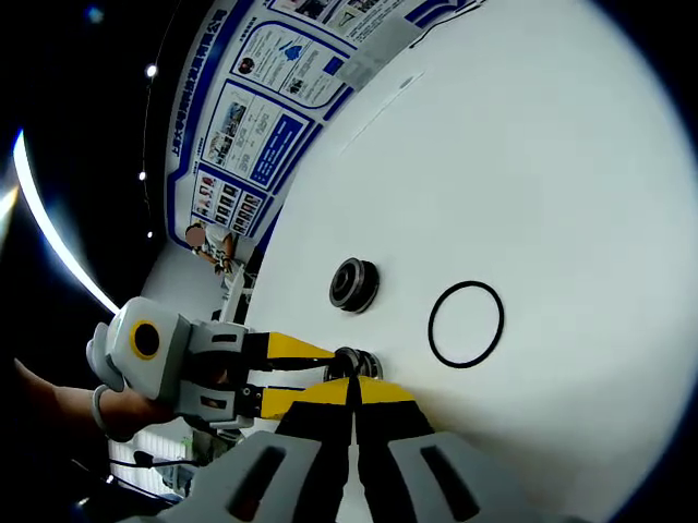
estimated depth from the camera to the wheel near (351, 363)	13.2 centimeters.
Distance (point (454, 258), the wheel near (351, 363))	8.7 centimeters.
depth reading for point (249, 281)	210.7 centimeters.
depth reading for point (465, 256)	11.7 centimeters.
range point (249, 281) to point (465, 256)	226.9 centimeters.
